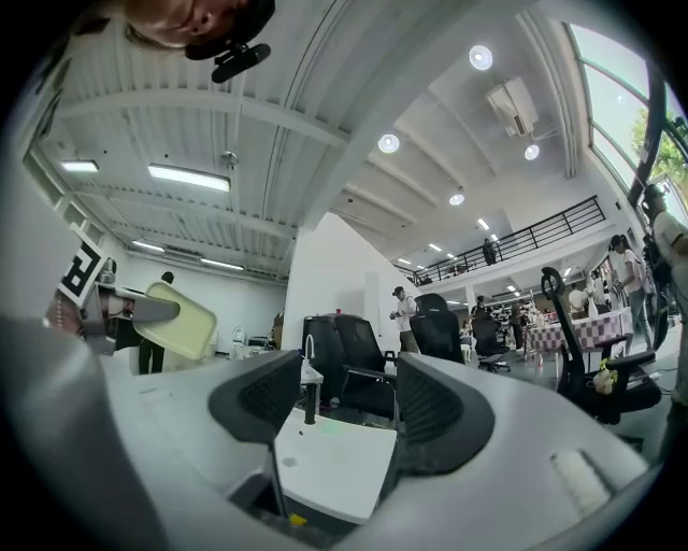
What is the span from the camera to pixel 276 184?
1869 millimetres

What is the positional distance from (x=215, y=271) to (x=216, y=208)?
283.7 cm

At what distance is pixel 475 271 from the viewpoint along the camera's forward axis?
4652 millimetres

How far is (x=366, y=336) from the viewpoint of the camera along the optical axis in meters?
1.252

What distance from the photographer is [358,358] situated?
1.011 meters

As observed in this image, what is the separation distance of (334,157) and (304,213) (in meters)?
1.060

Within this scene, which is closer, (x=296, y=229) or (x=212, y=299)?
(x=296, y=229)

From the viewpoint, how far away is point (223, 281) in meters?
4.253

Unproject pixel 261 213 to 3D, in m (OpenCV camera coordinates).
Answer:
(-1.398, -0.974, 2.404)

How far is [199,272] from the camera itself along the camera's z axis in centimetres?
389.9

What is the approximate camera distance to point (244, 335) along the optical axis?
4.160m

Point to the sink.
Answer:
(328, 463)

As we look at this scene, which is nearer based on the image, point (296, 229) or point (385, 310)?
point (296, 229)

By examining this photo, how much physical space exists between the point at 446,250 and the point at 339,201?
5.409m

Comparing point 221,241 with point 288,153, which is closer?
point 288,153

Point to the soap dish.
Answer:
(177, 319)

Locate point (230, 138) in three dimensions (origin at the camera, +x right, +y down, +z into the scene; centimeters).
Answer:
(-120.2, -139.3, 116.9)

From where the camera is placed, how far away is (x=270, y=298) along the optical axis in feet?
15.890

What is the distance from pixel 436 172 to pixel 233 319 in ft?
26.519
